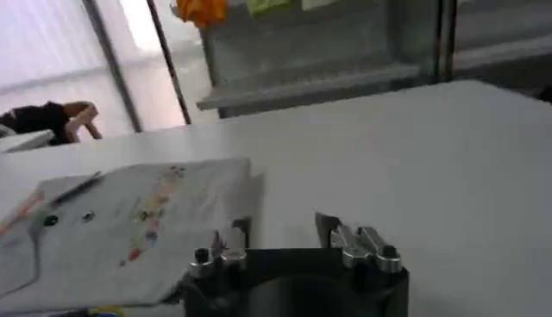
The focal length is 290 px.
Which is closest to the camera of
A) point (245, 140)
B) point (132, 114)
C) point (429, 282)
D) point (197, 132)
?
point (429, 282)

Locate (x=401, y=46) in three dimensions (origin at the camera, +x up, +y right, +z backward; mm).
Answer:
(542, 561, -1304)

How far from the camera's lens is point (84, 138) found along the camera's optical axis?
1968 mm

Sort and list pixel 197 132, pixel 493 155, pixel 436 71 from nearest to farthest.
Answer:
pixel 493 155 → pixel 197 132 → pixel 436 71

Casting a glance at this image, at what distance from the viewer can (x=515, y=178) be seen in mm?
277

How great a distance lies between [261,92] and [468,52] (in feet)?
2.712

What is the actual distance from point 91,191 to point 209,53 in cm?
127.3

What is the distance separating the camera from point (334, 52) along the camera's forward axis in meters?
1.431

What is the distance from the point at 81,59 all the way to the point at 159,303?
211.9 centimetres

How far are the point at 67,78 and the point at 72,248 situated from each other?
2.087m

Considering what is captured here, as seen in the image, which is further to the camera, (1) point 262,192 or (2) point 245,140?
(2) point 245,140

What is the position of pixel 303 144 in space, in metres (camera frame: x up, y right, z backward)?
(0.031, 0.037, -0.448)

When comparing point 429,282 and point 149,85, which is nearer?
point 429,282

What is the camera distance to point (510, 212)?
0.780 feet

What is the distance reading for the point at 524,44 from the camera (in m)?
1.126

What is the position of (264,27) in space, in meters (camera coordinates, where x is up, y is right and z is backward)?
(0.675, -0.074, -1.405)

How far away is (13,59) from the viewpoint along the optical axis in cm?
183.4

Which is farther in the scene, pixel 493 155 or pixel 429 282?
pixel 493 155

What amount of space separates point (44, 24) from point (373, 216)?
2.290m

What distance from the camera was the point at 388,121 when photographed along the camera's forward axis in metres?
0.469

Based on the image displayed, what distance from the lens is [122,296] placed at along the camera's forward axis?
0.701 ft

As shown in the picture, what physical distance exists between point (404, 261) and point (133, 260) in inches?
8.85

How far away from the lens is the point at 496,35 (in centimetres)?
130.6
